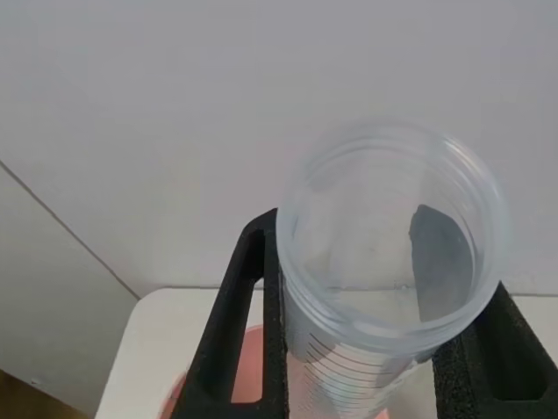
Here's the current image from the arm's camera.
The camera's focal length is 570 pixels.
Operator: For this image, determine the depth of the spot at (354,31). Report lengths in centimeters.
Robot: 25.5
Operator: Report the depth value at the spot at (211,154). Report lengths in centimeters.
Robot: 34.4
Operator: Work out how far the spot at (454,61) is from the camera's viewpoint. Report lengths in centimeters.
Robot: 25.8
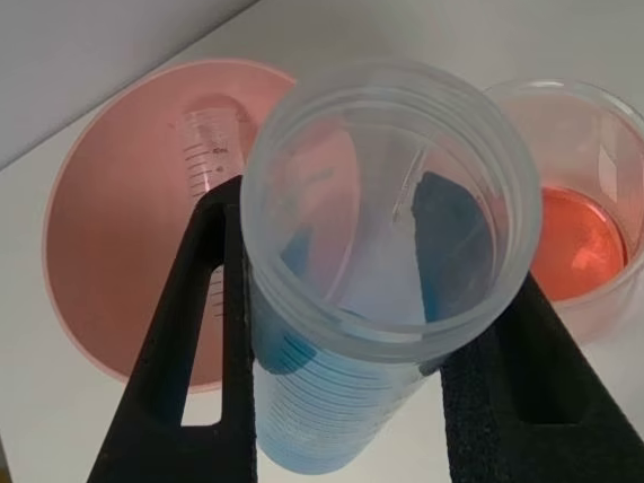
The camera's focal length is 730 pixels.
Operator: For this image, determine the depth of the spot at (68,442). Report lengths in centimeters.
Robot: 39.2
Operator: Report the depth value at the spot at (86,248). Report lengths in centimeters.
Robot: 34.7
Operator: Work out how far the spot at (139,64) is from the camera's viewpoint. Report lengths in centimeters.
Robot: 42.3
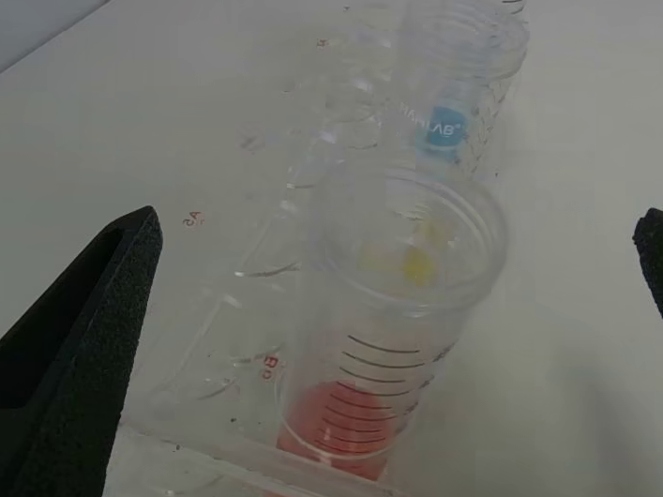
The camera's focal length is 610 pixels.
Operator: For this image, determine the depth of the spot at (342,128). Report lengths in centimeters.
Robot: 33.3
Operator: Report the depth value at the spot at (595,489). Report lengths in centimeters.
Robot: 19.8
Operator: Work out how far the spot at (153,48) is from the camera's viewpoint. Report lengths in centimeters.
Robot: 37.5
